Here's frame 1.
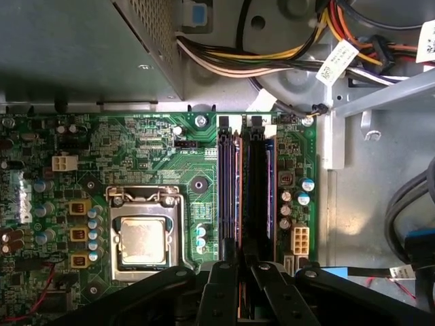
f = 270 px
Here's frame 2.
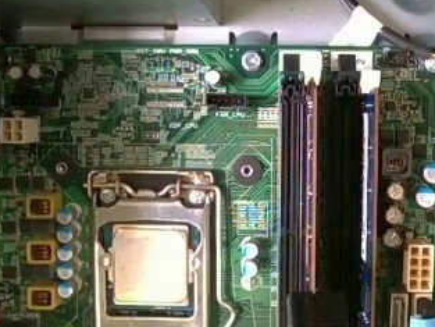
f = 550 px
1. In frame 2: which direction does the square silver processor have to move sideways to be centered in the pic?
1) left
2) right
2) right
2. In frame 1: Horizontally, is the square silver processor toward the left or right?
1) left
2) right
1) left
